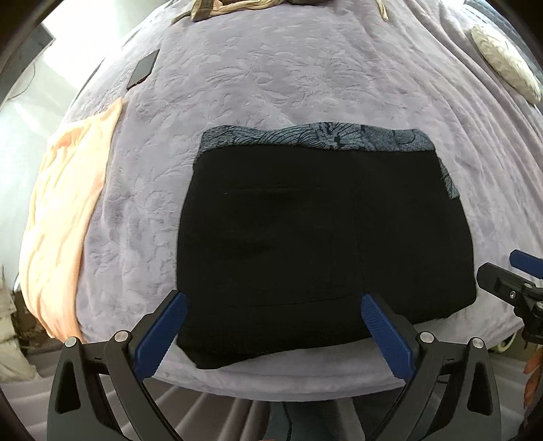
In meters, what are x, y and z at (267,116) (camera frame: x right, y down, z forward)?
(-0.003, -0.163, 0.269)

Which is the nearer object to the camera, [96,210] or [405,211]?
[405,211]

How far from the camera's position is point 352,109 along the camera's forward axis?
268 millimetres

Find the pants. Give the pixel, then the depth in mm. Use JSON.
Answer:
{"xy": [322, 237], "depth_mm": 166}

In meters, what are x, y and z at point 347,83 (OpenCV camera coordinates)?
(0.136, -0.254, 0.280)

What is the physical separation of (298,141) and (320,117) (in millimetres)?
123

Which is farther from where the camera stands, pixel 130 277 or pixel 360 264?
pixel 130 277

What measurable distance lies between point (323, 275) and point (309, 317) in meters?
0.035

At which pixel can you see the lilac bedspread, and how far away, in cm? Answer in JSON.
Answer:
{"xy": [288, 84], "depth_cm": 28.3}

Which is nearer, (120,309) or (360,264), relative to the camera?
(360,264)

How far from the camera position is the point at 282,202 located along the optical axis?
0.571 ft

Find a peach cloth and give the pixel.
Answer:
[68, 203]

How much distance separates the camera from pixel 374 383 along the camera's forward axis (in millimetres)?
170

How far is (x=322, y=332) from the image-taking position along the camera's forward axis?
5.73 inches

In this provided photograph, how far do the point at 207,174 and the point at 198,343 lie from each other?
0.150m

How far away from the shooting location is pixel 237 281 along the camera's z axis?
0.161 meters

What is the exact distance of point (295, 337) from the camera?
0.147 metres

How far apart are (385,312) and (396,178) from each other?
0.142 meters

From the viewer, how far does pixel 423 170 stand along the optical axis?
16.6 centimetres

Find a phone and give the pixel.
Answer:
[143,69]

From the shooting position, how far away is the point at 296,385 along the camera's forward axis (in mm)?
180
